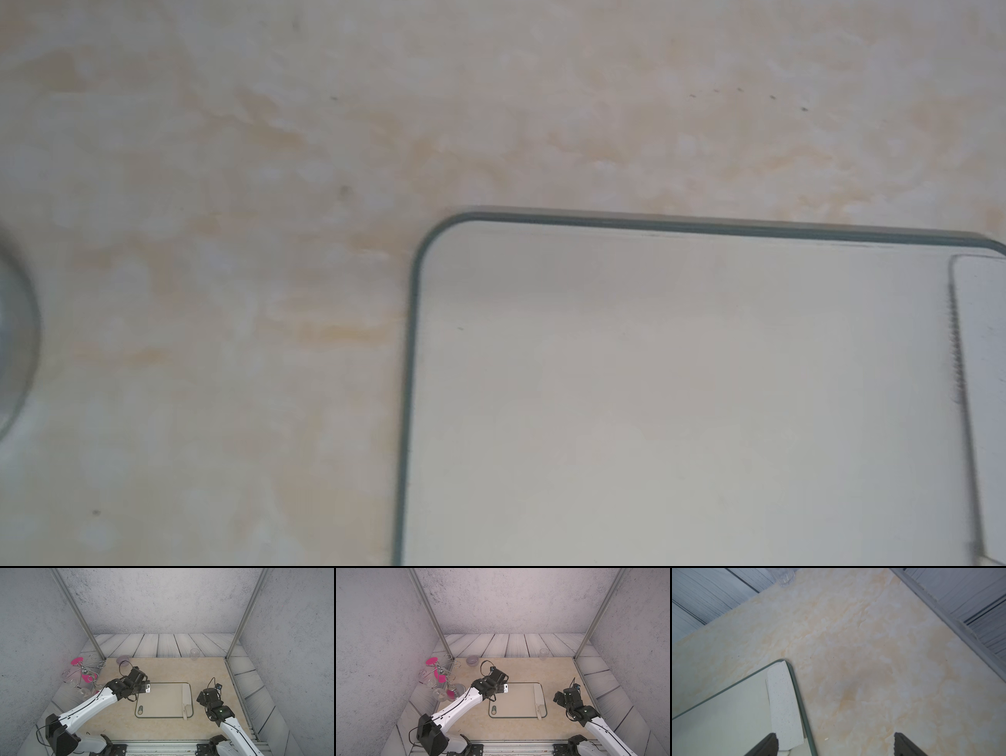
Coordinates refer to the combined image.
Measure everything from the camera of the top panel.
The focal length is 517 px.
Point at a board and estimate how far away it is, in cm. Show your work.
Position in the image: (684, 463)
Edges: (402, 479), (977, 504)
Apparent span = √((977 - 402)² + (504 - 479)²) = 576 px
Actual span ≈ 33.2 cm
Distance = focal length × actual span / apparent span = 517 × 33.2 / 576 = 29.8 cm
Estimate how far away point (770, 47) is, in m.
0.357
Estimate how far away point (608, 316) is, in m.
0.300
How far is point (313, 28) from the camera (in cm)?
31.5
